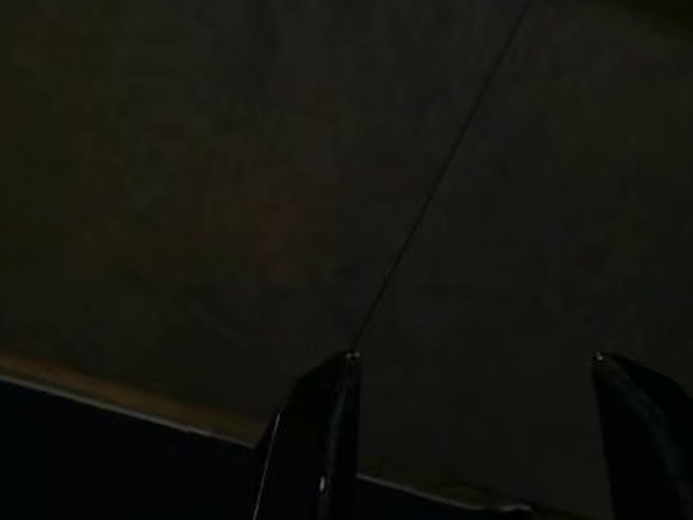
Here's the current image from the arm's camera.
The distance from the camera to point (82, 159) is 641 millimetres.
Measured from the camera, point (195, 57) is 549 millimetres away.
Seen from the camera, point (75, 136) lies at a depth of 625 millimetres.
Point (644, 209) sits 567 millimetres from the camera.
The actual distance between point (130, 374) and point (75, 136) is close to 344 millimetres.
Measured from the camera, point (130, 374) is 872 millimetres away.
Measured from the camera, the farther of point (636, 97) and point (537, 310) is point (537, 310).
